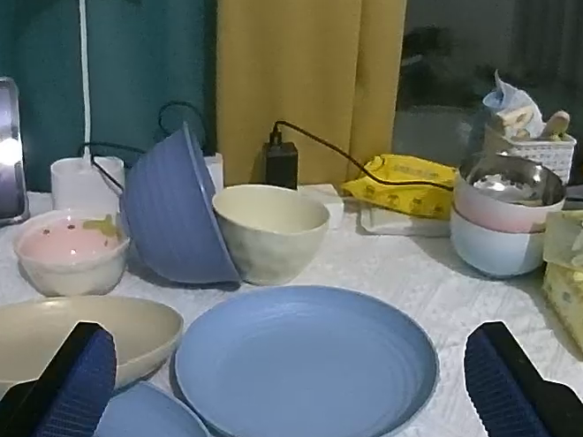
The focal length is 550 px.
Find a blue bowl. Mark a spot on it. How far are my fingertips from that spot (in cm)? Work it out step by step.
Where the fingertips would meet: at (294, 329), depth ~ 12.9 cm
Blue bowl: at (166, 206), depth ~ 45.1 cm
Forward = object depth - fingertip depth = 45.1 - 12.9 = 32.2 cm
Right of the fingertips ~ -10.5 cm
Down from the fingertips ~ -1.4 cm
Total distance = sqrt(forward**2 + right**2 + down**2) = sqrt(32.2**2 + (-10.5)**2 + (-1.4)**2) = 33.9 cm
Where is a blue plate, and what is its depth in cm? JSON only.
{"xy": [294, 373], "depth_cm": 39.8}
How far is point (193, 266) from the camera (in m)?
0.469
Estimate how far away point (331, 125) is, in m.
0.679
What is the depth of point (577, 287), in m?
0.426
